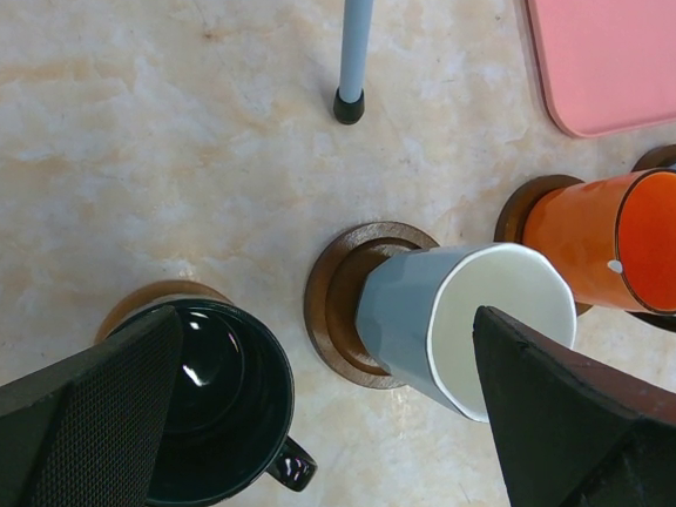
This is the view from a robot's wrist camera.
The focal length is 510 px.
Query: depth of point <301, 7>
(a) 32.2 cm (b) 68.1 cm (c) 15.2 cm
Result: (a)
Query: Point <238, 67> and point <301, 7>: distance?
(a) 9.0 cm (b) 5.9 cm
Result: (b)
Query: i need the depth for point <238, 67>
(a) 17.5 cm (b) 10.0 cm (c) 30.7 cm (d) 5.7 cm
Result: (c)
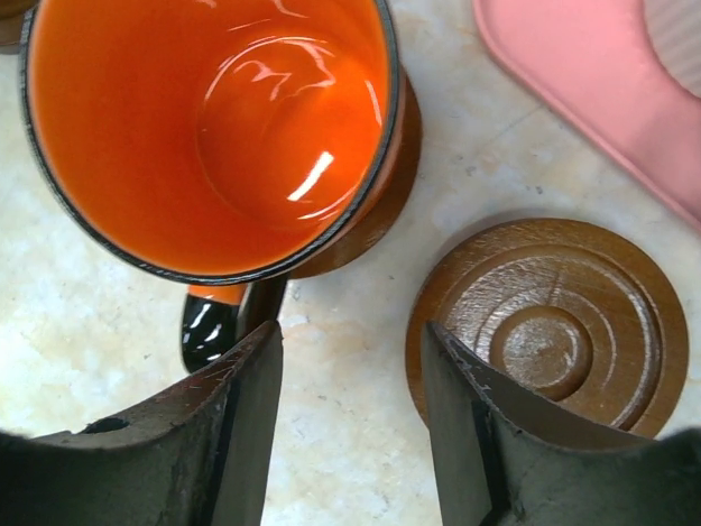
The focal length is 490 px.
Query: depth of point <218, 183>
(a) 36.7 cm (b) 9.6 cm (c) 18.7 cm
Result: (c)
Query: Point <471, 275> and point <6, 80>: distance?
(a) 14.0 cm (b) 21.5 cm
Result: (b)
Query: i need the depth for point <346, 335>
(a) 20.8 cm (b) 32.5 cm
Result: (a)
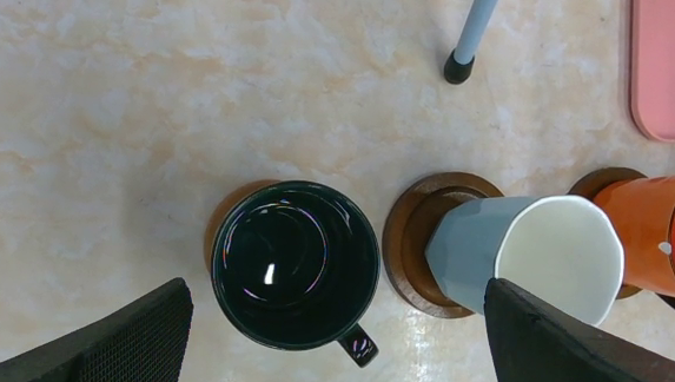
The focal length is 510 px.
Query: depth of point <209, 166>
(a) 33.9 cm (b) 73.4 cm
Result: (a)
Query: Point <652, 132> and point <209, 166>: distance?
(a) 73.5 cm (b) 35.8 cm
Result: (b)
Query: i need the depth for point <51, 215>
(a) 31.3 cm (b) 54.7 cm (c) 17.9 cm
Result: (a)
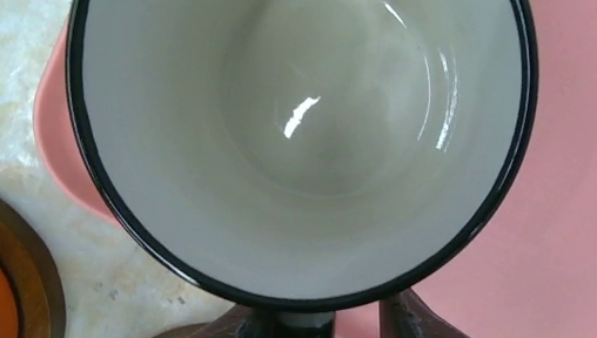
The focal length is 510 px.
Query: depth of point <295, 67>
(a) 12.6 cm (b) 23.6 cm
Result: (a)
Query: Point <473, 256> and point <128, 56>: distance?
(a) 14.4 cm (b) 8.8 cm
Result: (a)
Query: i need the depth for point <21, 278>
(a) 20.5 cm (b) 43.1 cm
Result: (a)
